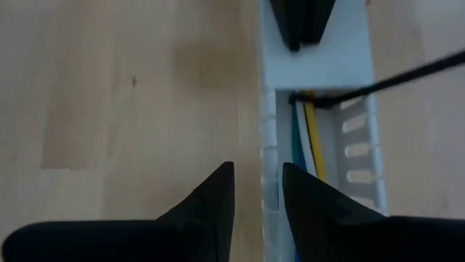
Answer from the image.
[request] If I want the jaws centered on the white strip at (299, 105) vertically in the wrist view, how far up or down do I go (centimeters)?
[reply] 2.3 up
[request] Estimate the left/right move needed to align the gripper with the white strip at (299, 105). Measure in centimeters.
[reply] 2.6 to the right
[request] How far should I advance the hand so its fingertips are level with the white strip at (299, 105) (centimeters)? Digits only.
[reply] 3.5
